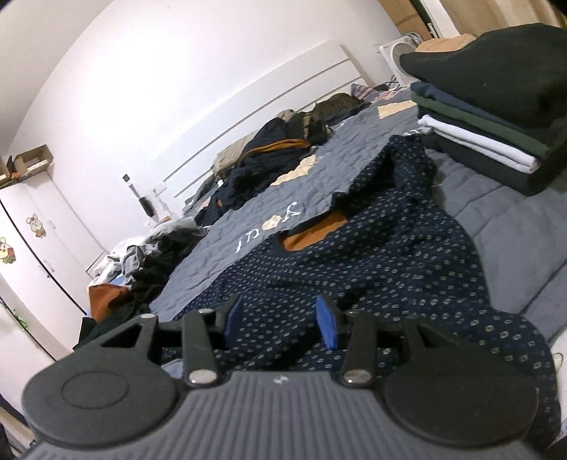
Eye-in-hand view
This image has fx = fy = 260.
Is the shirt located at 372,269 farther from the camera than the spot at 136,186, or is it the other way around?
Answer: I'd go with the spot at 136,186.
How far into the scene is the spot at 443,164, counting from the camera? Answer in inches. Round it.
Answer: It's 17 inches away.
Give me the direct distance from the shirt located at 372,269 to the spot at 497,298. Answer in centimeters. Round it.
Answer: Roughly 16 centimeters in a straight line.
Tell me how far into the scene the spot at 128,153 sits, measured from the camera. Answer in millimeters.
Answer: Maybe 1915 millimeters.
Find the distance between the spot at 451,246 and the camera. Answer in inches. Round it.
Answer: It's 10 inches away.
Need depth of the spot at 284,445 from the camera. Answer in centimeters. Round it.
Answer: Depth: 4 centimeters.
